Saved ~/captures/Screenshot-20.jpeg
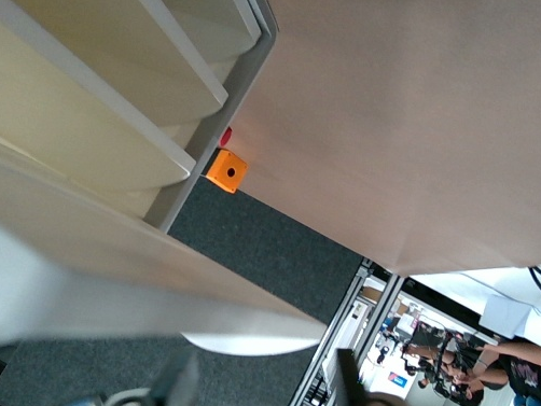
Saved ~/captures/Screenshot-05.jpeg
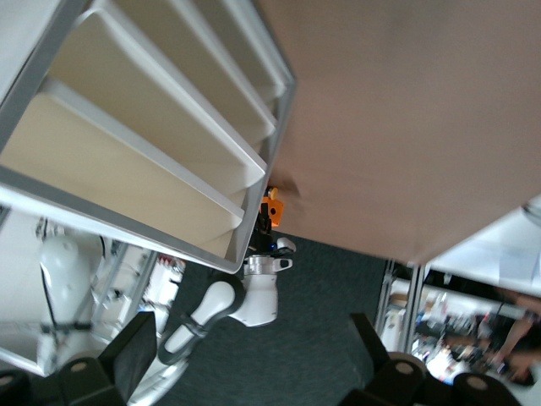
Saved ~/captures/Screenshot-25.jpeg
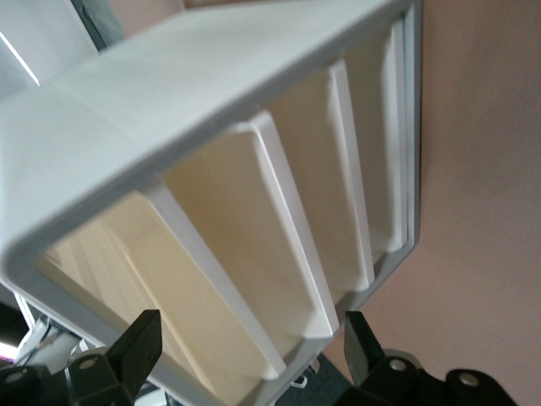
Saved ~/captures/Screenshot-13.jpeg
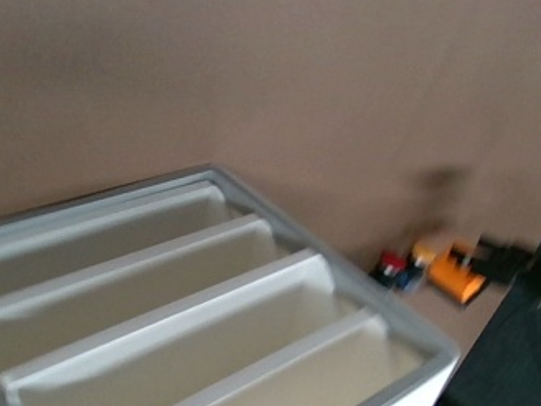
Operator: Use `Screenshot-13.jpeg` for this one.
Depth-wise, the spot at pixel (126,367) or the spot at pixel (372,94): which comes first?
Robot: The spot at pixel (126,367), by the look of it.
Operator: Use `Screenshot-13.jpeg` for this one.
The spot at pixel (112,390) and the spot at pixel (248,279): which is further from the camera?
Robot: The spot at pixel (248,279) is the farther one.
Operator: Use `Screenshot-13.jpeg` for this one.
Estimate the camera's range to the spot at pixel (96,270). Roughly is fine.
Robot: The camera is 456 mm from the spot at pixel (96,270).
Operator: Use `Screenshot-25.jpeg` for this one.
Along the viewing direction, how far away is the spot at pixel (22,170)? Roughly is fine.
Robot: The camera is 179 mm from the spot at pixel (22,170).
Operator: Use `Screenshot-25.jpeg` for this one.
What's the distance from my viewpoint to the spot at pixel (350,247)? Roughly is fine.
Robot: About 336 mm from the camera.
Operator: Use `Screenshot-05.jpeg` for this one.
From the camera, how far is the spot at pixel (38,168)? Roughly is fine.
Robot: 219 mm from the camera.
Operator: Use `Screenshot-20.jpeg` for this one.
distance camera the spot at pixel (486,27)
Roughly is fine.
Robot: The spot at pixel (486,27) sits about 261 mm away.
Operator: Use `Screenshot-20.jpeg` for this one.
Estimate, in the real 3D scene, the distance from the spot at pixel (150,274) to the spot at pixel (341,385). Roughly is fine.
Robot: I'd say 70 mm.
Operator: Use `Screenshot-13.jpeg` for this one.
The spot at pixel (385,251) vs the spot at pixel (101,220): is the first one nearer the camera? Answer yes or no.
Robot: No
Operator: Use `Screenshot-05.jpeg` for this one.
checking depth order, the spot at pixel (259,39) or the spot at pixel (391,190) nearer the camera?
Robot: Looks like the spot at pixel (259,39).
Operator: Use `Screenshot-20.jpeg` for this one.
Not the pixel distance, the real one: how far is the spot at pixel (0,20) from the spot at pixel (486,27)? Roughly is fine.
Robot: Roughly 267 mm in a straight line.
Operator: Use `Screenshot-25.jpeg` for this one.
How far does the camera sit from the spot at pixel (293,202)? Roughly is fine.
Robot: Estimated at 217 mm.
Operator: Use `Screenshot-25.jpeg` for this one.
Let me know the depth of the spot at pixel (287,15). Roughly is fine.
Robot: About 257 mm from the camera.
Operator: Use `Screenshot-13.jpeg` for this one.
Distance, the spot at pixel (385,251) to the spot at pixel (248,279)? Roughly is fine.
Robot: It comes to 516 mm.
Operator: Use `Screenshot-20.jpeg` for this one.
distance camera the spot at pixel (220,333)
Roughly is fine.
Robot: 125 mm or so.
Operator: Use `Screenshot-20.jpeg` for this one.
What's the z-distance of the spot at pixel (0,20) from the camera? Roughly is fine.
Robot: It's 199 mm away.
